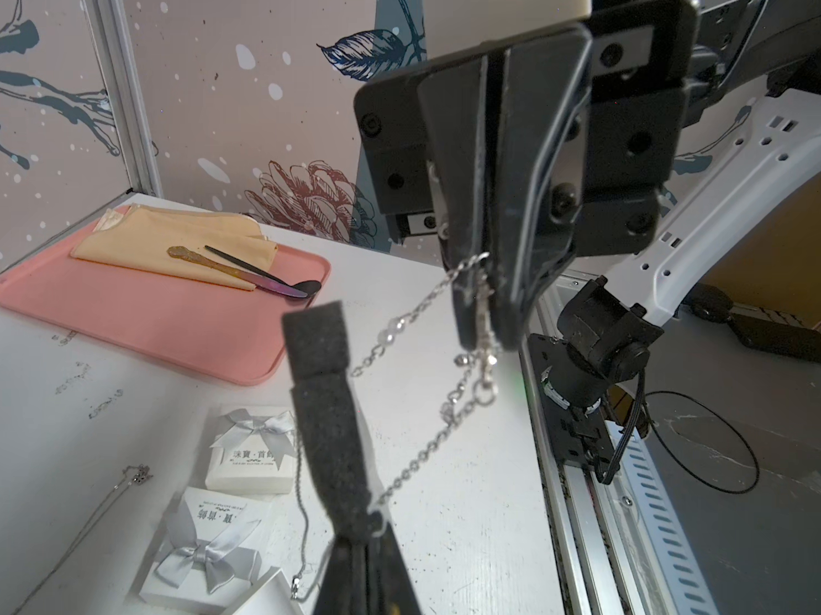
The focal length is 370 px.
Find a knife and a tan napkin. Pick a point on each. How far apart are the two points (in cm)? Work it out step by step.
Knife: at (178, 252), depth: about 57.5 cm
Tan napkin: at (130, 242), depth: about 57.0 cm
Gap across the image: about 7.2 cm
Depth gap = 57.5 - 57.0 = 0.5 cm
Distance = sqrt(gap across the image^2 + depth gap^2) = sqrt(7.2^2 + 0.5^2) = 7.2 cm
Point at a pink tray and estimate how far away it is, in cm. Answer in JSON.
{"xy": [208, 327], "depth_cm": 48.1}
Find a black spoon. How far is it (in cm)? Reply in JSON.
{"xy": [311, 286], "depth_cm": 55.8}
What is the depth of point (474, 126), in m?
0.097
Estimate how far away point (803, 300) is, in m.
0.716
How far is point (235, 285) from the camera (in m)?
0.542
